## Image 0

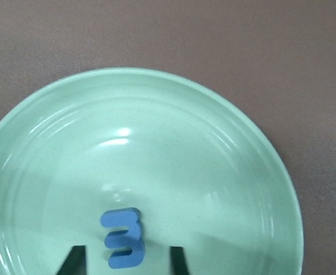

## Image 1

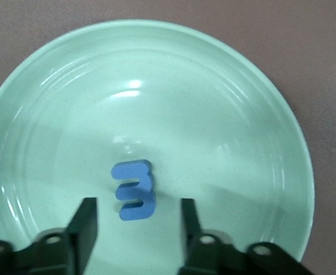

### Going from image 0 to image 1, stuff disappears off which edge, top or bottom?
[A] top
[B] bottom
[A] top

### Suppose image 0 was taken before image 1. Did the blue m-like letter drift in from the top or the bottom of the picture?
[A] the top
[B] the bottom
[B] the bottom

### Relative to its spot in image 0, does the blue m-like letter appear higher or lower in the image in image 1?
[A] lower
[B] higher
[B] higher

